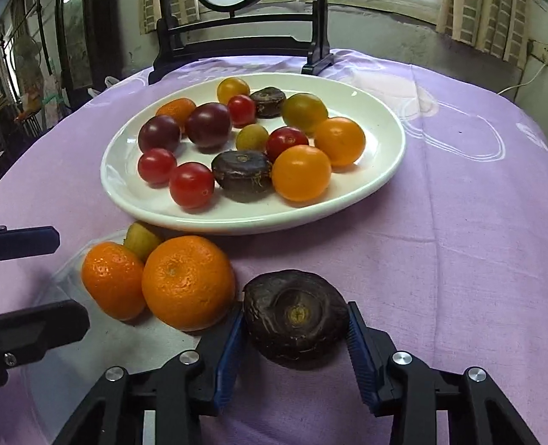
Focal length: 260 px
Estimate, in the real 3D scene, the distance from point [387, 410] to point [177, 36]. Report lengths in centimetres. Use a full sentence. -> Point [387, 410] and point [177, 36] are 69.1 centimetres apart.
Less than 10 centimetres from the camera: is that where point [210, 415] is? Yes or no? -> yes
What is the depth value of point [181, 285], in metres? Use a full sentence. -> The camera is separated from point [181, 285] by 0.104 metres.
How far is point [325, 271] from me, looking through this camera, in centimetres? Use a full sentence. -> Looking through the camera, point [325, 271] is about 14.3 centimetres away.
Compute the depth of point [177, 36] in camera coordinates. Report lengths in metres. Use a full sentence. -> In camera coordinates, point [177, 36] has a depth of 0.465 metres.
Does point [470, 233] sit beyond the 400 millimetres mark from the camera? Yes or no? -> no
